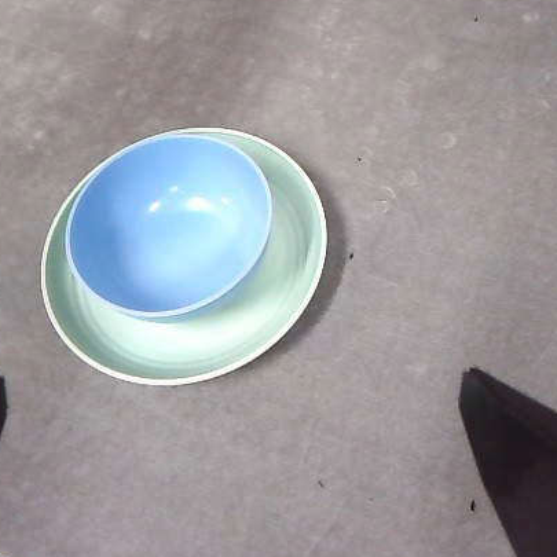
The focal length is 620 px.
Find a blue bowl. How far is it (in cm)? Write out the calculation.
Location: (168, 228)
Endpoints: (119, 309), (220, 142)
Size in the image = sqrt((220 - 119)^2 + (309 - 142)^2) = 195 px
True size: about 13.1 cm
Depth = focal length * true size / size in the image = 620 * 13.1 / 195 = 41.7 cm
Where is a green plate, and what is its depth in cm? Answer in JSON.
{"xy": [213, 340], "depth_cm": 41.1}
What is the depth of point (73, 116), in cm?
53.7
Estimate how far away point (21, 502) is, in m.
0.380
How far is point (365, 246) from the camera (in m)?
0.425
